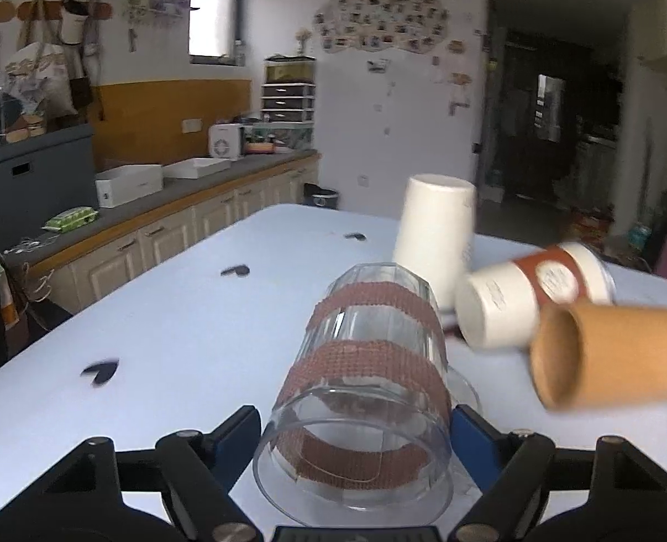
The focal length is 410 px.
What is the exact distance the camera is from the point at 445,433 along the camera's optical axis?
0.116 metres

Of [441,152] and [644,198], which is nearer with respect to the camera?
[644,198]

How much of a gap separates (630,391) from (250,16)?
10.336 ft

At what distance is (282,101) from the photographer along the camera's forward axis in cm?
255.8

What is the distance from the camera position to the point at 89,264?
3.915 feet

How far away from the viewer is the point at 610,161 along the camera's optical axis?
2.499 meters

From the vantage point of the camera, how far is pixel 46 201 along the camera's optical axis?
3.811ft

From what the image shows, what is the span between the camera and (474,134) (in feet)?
7.738

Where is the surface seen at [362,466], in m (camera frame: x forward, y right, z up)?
(0.122, 0.009, -0.062)

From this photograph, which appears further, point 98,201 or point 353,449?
point 98,201

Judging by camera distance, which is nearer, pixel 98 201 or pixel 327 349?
pixel 327 349

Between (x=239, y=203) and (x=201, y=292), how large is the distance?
169.8 centimetres

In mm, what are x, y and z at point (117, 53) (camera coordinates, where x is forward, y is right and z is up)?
(1640, -1071, 1103)

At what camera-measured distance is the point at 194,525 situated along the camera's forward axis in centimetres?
5.8

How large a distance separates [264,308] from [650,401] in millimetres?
299

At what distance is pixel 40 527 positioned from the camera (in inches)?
1.86

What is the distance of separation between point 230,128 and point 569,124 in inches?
129.92

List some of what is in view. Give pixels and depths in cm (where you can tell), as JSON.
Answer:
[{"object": "tan cup", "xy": [618, 359], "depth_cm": 18.9}, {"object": "white paper cup", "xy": [433, 237], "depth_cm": 31.2}, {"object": "clear glass cup", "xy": [364, 402]}, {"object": "sleeved paper cup", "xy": [526, 302], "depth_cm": 25.0}]
